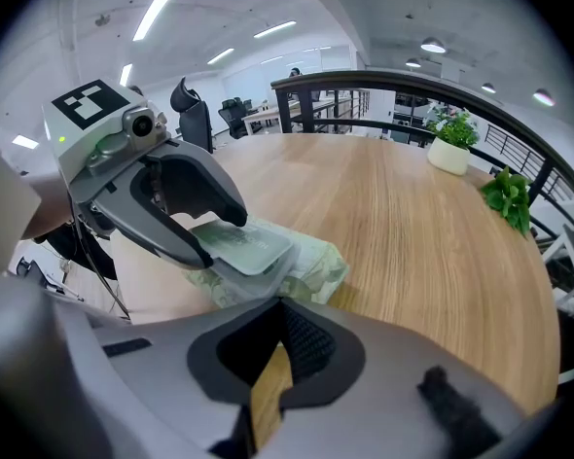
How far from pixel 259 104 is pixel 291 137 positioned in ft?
17.357

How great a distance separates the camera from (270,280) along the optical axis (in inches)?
4.34

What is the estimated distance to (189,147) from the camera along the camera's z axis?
0.119 m

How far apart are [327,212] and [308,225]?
0.041 m

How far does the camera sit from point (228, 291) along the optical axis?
0.397 feet

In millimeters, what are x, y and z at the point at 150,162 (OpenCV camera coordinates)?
(-123, -60, 95)

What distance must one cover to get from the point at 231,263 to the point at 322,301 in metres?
0.086

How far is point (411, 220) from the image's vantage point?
0.201 metres

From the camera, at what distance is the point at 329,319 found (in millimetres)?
70

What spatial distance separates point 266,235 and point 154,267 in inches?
9.73

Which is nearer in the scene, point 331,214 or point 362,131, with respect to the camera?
point 331,214

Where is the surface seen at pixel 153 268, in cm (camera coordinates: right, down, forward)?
(-24.5, 7.5, 20.8)

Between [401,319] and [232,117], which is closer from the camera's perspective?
[401,319]

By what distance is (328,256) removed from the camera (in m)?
0.132

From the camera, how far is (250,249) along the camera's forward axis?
0.121 metres

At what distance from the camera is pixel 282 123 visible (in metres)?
0.768

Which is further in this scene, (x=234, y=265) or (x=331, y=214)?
(x=331, y=214)

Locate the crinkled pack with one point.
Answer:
(312, 268)
